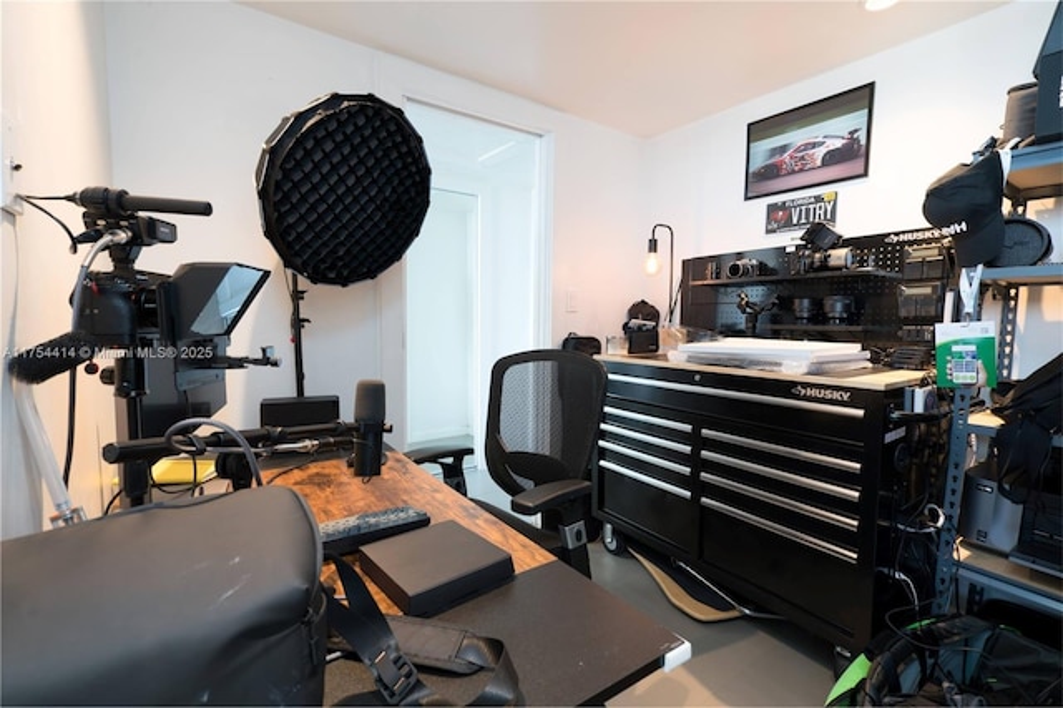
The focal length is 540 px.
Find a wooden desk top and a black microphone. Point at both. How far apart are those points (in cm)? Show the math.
Wooden desk top: at (399, 491), depth ≈ 118.4 cm
Black microphone: at (135, 203), depth ≈ 84.3 cm
Difference across the image ≈ 62.6 cm
Depth difference = 118.4 − 84.3 = 34.1 cm
Straight-line distance = √(difference across the image² + depth difference²) = √(62.6² + 34.1²) = 71.3 cm
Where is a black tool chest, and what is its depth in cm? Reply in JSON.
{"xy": [761, 482], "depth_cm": 170.8}
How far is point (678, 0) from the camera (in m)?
1.704
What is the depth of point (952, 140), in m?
1.815
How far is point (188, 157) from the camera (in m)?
1.719
